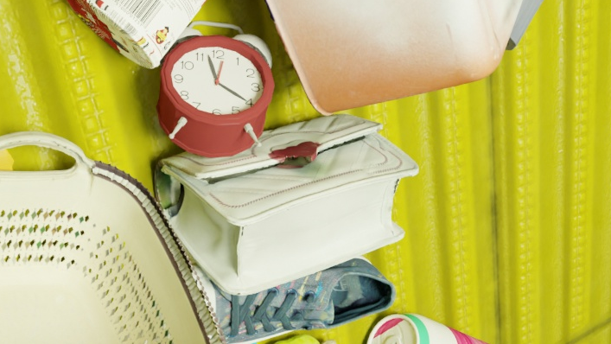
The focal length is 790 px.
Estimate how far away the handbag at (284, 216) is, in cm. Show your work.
Edges: (173, 229), (417, 164)
Real size ~ 22.4 cm
Apparent size = sqrt((417 - 173)**2 + (229 - 164)**2) = 253 px
Distance = focal length * real size / apparent size = 790 * 22.4 / 253 = 69.9 cm
